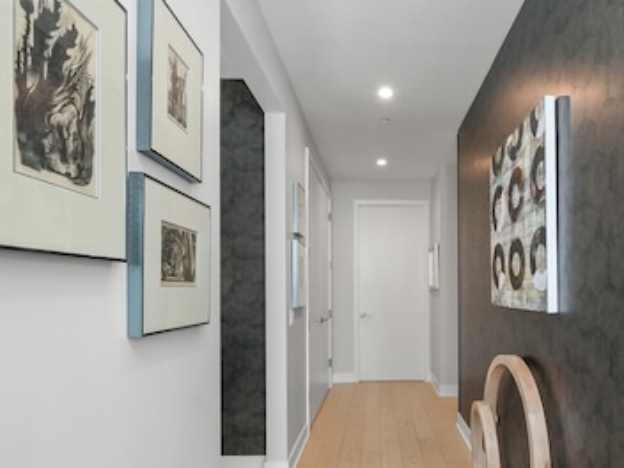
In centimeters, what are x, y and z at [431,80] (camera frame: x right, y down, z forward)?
(76, -95, 354)

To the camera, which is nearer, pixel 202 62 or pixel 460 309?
pixel 202 62

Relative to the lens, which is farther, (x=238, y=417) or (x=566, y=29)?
(x=238, y=417)

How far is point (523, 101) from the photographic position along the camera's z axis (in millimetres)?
2504

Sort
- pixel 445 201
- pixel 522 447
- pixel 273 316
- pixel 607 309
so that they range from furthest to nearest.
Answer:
pixel 445 201, pixel 273 316, pixel 522 447, pixel 607 309

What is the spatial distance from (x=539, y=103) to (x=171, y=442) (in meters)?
1.71

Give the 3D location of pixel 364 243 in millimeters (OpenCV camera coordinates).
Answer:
(644, 127, 6668)

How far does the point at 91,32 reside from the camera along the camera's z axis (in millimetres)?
1170

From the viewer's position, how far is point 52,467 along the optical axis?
3.34 ft

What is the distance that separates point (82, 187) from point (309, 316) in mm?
3341

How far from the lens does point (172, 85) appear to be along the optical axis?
156 centimetres

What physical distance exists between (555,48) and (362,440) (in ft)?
9.99

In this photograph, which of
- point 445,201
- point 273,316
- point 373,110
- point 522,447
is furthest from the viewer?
point 445,201

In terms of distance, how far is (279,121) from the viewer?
136 inches

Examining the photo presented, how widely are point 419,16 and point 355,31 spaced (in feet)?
1.14

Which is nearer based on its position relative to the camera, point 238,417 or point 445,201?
point 238,417

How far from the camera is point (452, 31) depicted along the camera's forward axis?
9.41 feet

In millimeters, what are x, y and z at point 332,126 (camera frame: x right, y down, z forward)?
(187, -836, 4577)

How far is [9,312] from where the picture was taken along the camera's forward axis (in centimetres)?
93

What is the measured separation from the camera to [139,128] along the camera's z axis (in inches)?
54.6

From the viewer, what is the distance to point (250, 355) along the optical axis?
345cm

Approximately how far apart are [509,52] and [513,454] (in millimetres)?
2037

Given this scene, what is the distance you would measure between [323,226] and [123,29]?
432cm
